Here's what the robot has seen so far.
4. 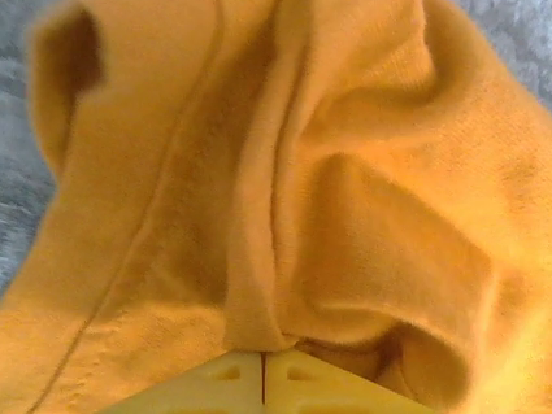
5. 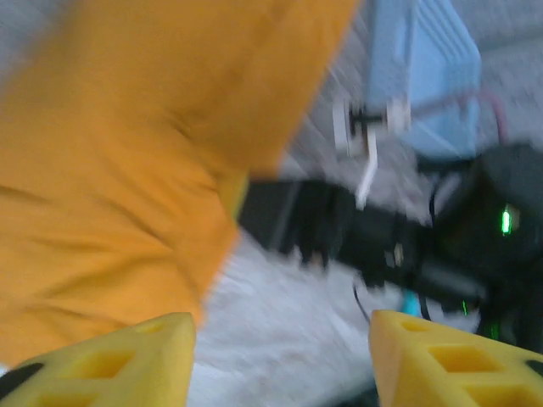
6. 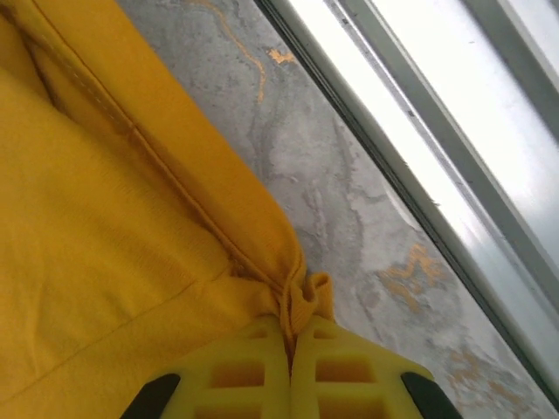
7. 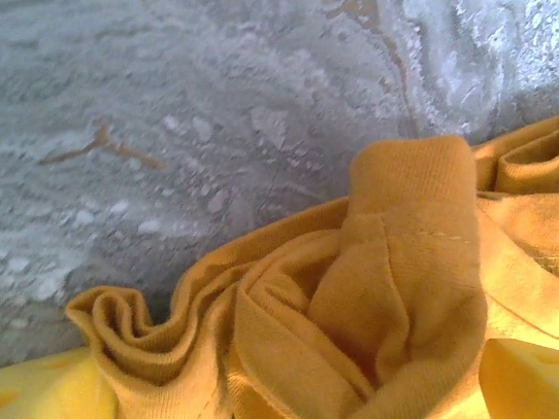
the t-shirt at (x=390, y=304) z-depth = 8.2 cm
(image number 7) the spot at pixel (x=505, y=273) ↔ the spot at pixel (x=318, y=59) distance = 8.1 cm
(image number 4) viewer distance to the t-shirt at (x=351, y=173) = 9.1 cm
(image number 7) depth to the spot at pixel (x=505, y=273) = 11.5 cm
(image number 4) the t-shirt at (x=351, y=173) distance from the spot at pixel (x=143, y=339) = 5.1 cm
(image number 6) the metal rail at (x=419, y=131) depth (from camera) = 9.6 cm
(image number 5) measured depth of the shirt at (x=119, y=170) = 27.5 cm
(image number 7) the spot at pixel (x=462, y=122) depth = 11.9 cm
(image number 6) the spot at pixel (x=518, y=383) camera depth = 10.3 cm
